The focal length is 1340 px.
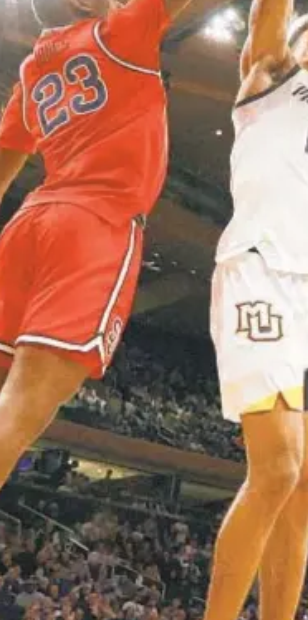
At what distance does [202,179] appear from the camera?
625 cm

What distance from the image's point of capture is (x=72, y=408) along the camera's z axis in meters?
10.3

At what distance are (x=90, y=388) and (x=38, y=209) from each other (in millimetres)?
7302

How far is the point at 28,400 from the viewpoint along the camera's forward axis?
3632 millimetres

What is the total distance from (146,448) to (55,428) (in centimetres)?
102

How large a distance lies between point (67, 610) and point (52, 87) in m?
6.08

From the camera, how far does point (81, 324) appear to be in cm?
370

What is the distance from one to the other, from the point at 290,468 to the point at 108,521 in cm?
801

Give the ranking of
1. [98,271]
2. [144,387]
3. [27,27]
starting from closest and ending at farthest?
1. [98,271]
2. [27,27]
3. [144,387]

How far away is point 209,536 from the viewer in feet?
29.1

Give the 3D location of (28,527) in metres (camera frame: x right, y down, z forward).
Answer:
(-1.00, 1.74, 10.79)

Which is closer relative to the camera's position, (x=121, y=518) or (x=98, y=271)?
(x=98, y=271)

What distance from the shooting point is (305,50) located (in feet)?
14.0

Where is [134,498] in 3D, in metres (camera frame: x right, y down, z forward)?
(-0.17, 1.65, 11.84)

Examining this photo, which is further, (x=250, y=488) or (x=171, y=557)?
(x=171, y=557)

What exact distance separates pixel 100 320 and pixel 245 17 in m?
2.32

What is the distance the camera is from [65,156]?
3.98 m

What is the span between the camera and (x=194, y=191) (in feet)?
21.2

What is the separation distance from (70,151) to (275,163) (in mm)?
635

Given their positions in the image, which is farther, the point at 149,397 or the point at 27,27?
the point at 149,397

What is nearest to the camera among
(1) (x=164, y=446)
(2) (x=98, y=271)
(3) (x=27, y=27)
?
(2) (x=98, y=271)

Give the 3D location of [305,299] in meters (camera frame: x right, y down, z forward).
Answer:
(0.46, -0.03, 4.02)

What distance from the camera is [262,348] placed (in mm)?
3924
